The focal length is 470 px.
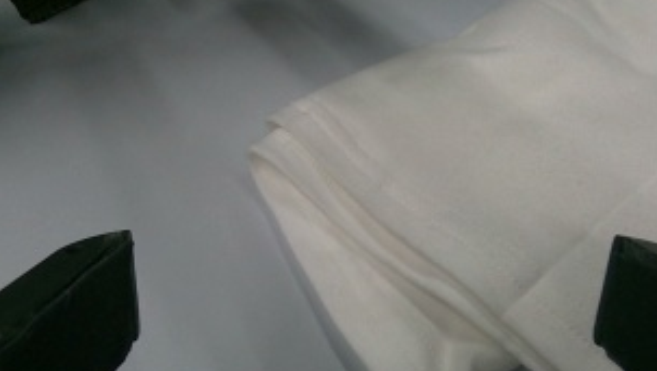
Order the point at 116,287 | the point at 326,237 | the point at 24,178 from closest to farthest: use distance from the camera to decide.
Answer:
the point at 116,287
the point at 326,237
the point at 24,178

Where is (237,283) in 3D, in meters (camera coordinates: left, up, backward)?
(0.031, -0.033, -0.157)

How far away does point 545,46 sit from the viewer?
166mm

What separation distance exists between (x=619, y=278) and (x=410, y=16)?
0.18 meters

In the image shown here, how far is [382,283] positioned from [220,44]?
157mm

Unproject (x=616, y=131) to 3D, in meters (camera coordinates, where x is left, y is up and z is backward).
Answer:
(-0.087, 0.016, -0.144)

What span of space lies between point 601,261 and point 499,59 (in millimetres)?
77

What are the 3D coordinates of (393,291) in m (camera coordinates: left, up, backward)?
(-0.019, -0.032, -0.139)

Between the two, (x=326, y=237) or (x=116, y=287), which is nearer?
(x=116, y=287)

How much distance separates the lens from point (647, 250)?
7.5cm

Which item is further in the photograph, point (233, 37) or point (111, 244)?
point (233, 37)

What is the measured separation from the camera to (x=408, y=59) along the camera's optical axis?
0.588ft

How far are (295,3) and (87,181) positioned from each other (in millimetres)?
136

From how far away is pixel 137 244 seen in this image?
0.572ft

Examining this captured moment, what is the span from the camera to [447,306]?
12.9 cm

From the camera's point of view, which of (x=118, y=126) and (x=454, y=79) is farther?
(x=118, y=126)

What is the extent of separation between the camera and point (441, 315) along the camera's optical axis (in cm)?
13.0

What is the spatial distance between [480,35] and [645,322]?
0.428 feet

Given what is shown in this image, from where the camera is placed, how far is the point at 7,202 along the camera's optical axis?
199mm

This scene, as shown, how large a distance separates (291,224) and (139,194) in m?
0.07

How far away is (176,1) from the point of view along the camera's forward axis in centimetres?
27.1

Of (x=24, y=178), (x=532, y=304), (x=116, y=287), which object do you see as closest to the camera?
(x=116, y=287)

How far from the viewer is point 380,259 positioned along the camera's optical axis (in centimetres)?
14.3
